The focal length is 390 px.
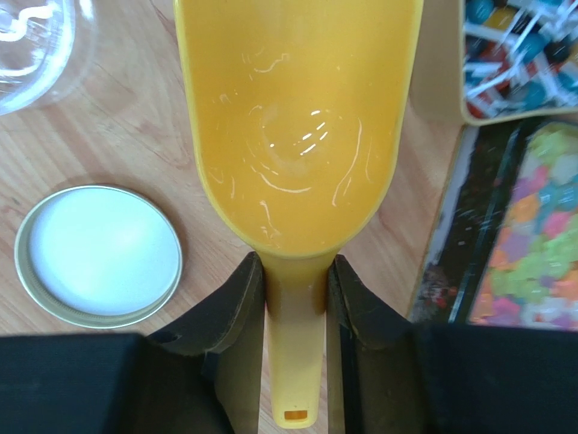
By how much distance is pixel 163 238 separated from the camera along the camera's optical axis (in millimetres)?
225

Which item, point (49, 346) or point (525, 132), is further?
point (525, 132)

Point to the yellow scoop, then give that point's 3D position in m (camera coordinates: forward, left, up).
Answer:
(301, 117), at (0.109, -0.004, 0.028)

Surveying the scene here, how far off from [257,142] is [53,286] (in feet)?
0.590

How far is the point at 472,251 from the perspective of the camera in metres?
0.219

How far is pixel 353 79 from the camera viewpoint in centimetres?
10.2

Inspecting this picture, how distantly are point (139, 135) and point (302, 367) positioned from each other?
14.5 cm

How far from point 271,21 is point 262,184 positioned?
44mm

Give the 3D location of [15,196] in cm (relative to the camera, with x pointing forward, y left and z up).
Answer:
(20.7, 14.5, 1.1)

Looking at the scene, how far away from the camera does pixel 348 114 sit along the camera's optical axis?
107 mm

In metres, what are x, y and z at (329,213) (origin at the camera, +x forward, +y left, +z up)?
(0.116, -0.012, 0.001)

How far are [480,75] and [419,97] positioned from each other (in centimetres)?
3.3

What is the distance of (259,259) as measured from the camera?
13.2 centimetres

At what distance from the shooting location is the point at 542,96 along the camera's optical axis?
0.732 feet

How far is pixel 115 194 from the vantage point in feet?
0.696

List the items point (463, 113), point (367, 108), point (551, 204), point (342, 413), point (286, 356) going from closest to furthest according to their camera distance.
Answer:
point (342, 413)
point (367, 108)
point (286, 356)
point (463, 113)
point (551, 204)

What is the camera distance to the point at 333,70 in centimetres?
10.1

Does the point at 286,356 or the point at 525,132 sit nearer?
the point at 286,356
